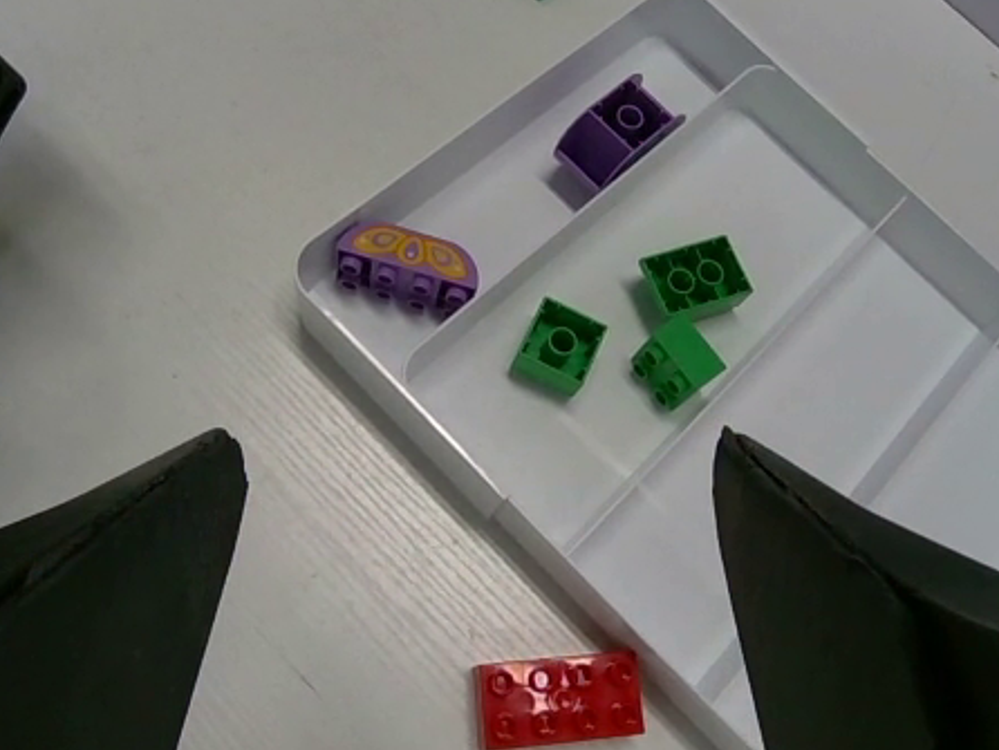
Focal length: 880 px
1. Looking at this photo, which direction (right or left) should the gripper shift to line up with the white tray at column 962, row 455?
right
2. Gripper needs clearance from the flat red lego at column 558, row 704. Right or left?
left
